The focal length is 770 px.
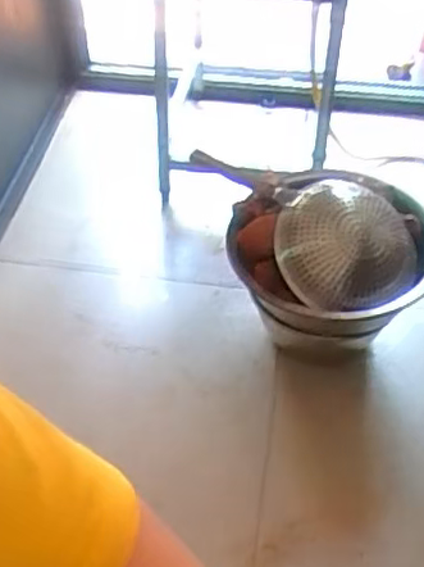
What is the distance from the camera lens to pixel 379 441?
4.719ft

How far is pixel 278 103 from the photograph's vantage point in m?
2.290

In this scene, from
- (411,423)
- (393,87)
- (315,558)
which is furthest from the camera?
(393,87)

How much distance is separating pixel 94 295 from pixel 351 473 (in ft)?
2.374

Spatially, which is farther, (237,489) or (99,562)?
(237,489)

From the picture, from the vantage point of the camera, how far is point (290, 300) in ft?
4.636

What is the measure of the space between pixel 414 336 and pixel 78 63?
119.6 centimetres

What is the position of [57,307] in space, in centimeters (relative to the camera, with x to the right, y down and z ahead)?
(-36.4, 5.6, 178.9)

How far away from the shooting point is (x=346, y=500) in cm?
140.1

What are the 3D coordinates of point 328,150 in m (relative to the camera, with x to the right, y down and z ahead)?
(0.294, -0.334, 1.951)

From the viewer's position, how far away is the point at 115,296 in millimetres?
1786

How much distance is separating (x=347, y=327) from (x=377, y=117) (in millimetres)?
981

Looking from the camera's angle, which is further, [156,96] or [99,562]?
[156,96]

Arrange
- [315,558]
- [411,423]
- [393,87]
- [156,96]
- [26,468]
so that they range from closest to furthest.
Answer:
[26,468], [315,558], [411,423], [156,96], [393,87]

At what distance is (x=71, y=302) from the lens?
70.53 inches

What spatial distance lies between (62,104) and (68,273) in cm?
77.5

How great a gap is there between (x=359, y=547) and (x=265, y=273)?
518 mm

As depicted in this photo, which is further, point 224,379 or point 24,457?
point 224,379

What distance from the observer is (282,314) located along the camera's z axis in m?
1.404

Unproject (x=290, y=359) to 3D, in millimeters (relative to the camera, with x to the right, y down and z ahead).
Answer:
(159, 156, 1562)

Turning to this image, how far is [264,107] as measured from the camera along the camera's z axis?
230.7 cm

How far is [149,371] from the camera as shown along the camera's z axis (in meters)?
1.636

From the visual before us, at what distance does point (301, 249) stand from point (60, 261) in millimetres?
644
